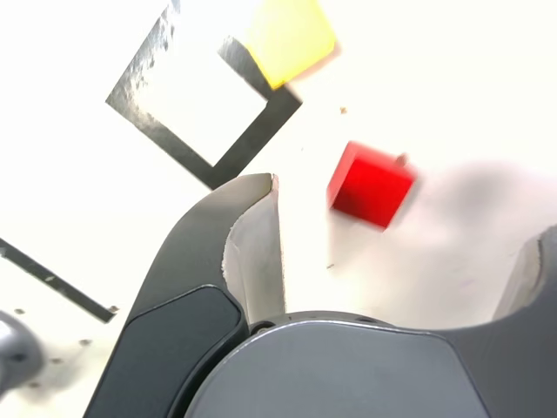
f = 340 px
What distance separates the spot at pixel (x=122, y=164) from the camera? (in centimetres) Tell me briefly.
Its depth is about 26.1 cm.

What's the range from the camera to the red cube? (in centimetres) Tell me briefly.
The depth is 21.3 cm.

